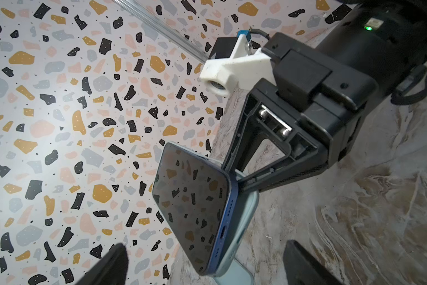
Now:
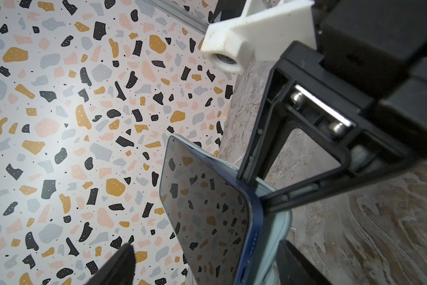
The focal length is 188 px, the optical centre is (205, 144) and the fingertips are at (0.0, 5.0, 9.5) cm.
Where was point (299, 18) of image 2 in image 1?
[266, 64]
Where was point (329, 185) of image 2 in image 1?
[280, 169]
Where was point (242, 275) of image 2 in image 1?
[222, 233]
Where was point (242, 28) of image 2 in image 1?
[230, 65]
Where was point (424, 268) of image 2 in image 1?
[368, 265]
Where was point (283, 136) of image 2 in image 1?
[256, 142]
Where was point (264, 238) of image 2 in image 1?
[240, 212]
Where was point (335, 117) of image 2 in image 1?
[283, 125]
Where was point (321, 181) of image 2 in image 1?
[276, 167]
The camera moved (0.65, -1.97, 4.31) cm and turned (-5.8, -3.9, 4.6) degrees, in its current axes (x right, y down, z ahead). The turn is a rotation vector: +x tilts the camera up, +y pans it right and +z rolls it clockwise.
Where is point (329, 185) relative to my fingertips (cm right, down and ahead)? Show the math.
Match in image 1: (280, 169)
Lens distortion: small
Corrected for the turn = (280, 169) rotated by (5.8, 3.9, -4.6) degrees = (296, 144)
Shift in y = 144 − 185 = -41 px
Pixels from centre = 144 − 144 = 0 px
Depth = (focal length × move down − pixels from centre × move ahead) / shift = (188 × (-1.97) − 0 × 4.31) / (-41) = (-370.36 − 0) / (-41) = -370.36 / (-41) = 9.0 cm
Right of the camera ≈ 6.0 cm
Down from the camera ≈ 1.8 cm
Offset = (right, down, depth) − fingertips = (6.0, 1.8, 9.0) − (0.0, 5.0, 9.5) = (6.0, -3.2, -0.5) cm
If I closed now, would that point be between the fingertips? no
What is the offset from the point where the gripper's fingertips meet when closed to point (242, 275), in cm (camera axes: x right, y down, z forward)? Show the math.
Match in image 1: (222, 233)
Lens distortion: small
Corrected for the turn = (222, 233) rotated by (5.8, 3.9, -4.6) degrees = (240, 209)
Shift in y = 209 − 275 = -66 px
Pixels from centre = 209 − 144 = 65 px
Depth = (focal length × move down − pixels from centre × move ahead) / shift = (188 × (-1.97) − 65 × 4.31) / (-66) = (-370.36 − 280.15) / (-66) = -650.51 / (-66) = 9.9 cm
Right of the camera ≈ 2.0 cm
Down from the camera ≈ 6.4 cm
Offset = (right, down, depth) − fingertips = (2.0, 6.4, 9.9) − (0.0, 5.0, 9.5) = (2.0, 1.4, 0.4) cm
If I closed now, would that point be between the fingertips? maybe
